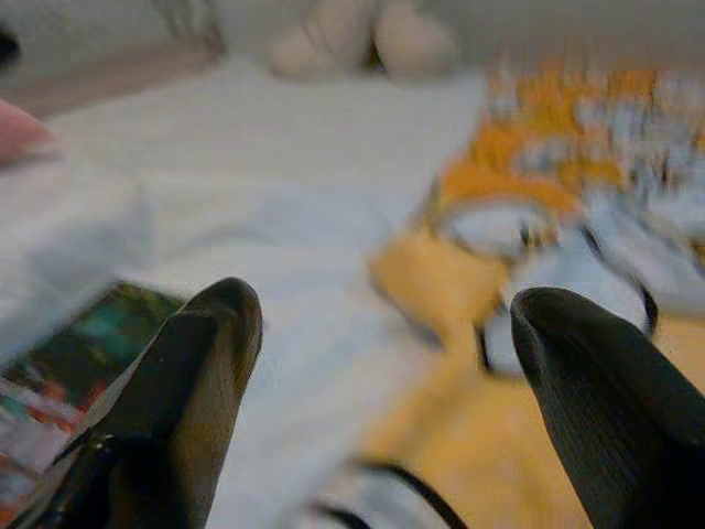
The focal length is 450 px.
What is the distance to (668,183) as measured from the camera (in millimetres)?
474

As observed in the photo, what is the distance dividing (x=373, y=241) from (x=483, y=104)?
1.579 ft

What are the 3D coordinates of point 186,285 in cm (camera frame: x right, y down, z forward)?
(-13.6, 2.0, 37.1)

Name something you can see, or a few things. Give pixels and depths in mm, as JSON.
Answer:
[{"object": "book", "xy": [66, 376], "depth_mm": 294}]

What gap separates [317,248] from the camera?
40.8 cm

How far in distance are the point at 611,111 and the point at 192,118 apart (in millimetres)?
683

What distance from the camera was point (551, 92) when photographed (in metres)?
0.778

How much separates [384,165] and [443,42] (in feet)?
1.790

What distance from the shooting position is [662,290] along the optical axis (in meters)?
0.249

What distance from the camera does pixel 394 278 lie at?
12.69 inches

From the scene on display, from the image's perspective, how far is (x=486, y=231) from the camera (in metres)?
0.401

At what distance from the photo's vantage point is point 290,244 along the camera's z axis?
16.34 inches

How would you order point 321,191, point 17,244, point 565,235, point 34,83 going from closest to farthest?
point 565,235
point 17,244
point 321,191
point 34,83

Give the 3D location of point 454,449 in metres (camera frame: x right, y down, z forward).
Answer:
(0.050, 0.090, 0.214)

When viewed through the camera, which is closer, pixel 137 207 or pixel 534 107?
pixel 137 207

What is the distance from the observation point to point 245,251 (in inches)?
16.07

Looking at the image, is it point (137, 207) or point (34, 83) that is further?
point (34, 83)

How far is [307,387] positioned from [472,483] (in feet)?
0.367
